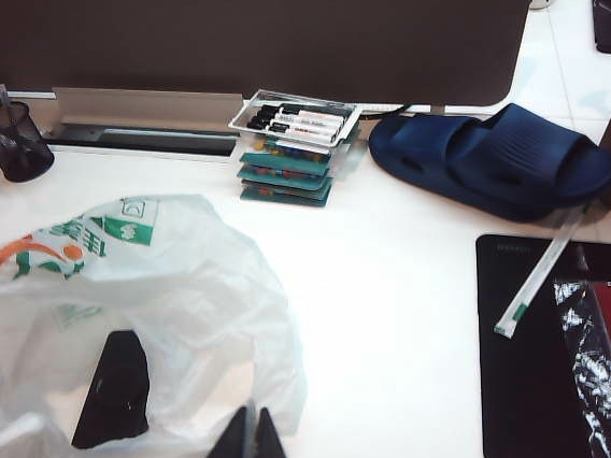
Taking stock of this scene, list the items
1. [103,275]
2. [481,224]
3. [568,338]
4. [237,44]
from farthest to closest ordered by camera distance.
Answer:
[237,44] → [481,224] → [568,338] → [103,275]

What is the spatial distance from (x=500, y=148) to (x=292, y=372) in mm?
360

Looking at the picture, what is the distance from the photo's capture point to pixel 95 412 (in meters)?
0.494

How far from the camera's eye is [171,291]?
18.96 inches

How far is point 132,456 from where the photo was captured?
463mm

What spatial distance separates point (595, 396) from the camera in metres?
0.468

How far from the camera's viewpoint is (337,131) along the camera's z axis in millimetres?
684

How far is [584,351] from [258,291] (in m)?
0.334

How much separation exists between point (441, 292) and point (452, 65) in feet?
1.181

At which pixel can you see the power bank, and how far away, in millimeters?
(113, 390), 506 millimeters

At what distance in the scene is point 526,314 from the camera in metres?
0.535

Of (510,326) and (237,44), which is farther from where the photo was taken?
(237,44)

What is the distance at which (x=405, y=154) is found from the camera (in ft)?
2.247

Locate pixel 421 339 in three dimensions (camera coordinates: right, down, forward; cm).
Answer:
(12.5, 12.0, 53.3)

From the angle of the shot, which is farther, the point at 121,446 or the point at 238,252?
the point at 238,252

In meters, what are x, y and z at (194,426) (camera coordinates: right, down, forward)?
(-0.112, 0.198, 0.492)

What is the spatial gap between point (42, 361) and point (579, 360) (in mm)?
573

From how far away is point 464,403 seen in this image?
0.480 m
